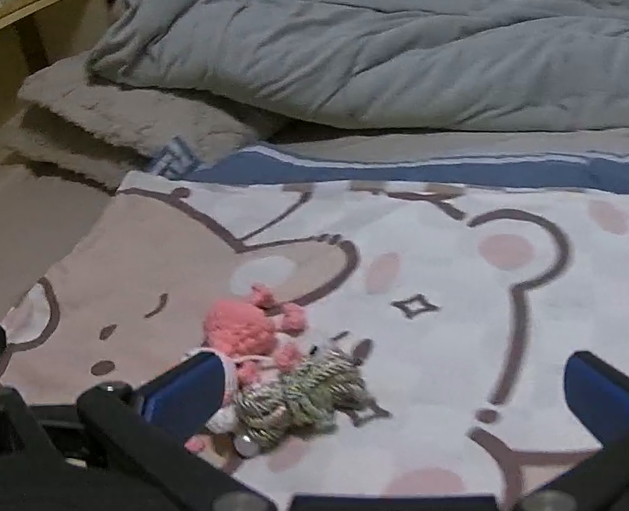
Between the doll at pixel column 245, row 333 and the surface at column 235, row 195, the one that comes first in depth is the doll at pixel column 245, row 333.
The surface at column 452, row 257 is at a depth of 42.7 centimetres.
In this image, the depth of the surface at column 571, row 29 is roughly 58.2 centimetres.
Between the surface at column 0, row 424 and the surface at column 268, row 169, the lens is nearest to the surface at column 0, row 424.
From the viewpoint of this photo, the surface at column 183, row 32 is 67.4 centimetres away.
